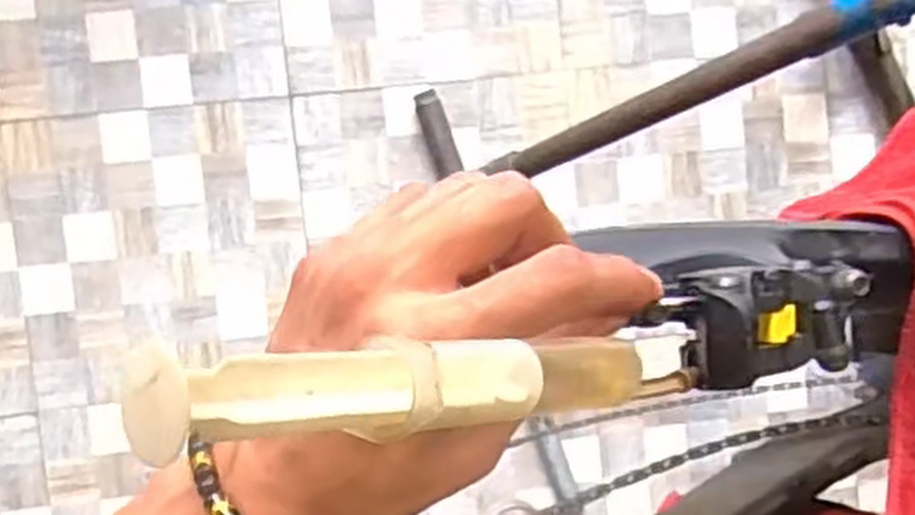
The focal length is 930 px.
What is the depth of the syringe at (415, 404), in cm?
21.7
